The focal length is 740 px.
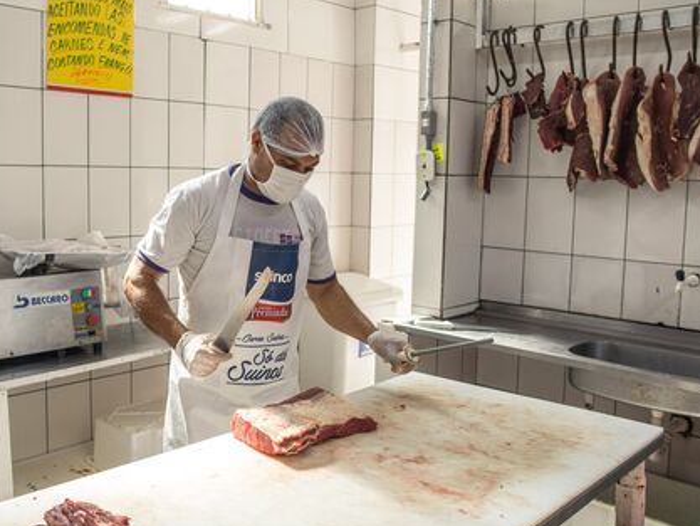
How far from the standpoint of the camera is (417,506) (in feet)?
5.47

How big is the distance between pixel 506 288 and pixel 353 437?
208 centimetres

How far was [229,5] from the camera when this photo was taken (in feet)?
14.9

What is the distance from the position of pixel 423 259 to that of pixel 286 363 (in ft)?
4.03

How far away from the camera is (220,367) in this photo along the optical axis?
2609 mm

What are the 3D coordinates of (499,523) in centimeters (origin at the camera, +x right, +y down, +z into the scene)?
(31, 55, 162)

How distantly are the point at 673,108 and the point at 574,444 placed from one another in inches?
67.0

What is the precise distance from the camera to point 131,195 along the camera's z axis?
3.94 meters

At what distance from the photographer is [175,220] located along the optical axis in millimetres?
2549

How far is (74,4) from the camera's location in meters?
3.52

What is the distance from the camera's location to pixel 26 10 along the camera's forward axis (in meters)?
3.37

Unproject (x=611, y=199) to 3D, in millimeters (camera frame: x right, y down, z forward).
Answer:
(1200, -297, 3546)

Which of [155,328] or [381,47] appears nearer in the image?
[155,328]

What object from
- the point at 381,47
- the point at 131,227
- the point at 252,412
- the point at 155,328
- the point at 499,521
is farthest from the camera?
the point at 381,47

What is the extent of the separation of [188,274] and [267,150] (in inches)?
21.7

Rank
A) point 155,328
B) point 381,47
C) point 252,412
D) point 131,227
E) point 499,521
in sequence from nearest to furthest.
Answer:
point 499,521 → point 252,412 → point 155,328 → point 131,227 → point 381,47

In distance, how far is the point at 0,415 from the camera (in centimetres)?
289

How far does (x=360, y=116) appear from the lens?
537 centimetres

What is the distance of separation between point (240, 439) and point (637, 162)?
2260mm

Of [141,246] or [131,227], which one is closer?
[141,246]

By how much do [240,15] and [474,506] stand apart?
3697 mm

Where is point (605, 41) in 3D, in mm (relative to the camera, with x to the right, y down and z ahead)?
(1154, -1010, 3464)

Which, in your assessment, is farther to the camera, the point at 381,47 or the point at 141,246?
the point at 381,47
